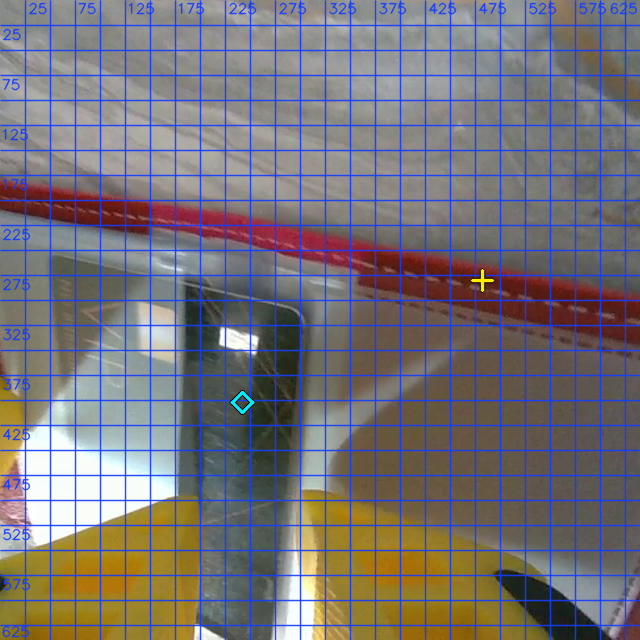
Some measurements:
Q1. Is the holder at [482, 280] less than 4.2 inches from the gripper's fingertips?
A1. Yes.

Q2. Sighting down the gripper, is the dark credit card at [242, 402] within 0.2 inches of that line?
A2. No.

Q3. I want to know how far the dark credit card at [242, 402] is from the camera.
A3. 3.9 inches.

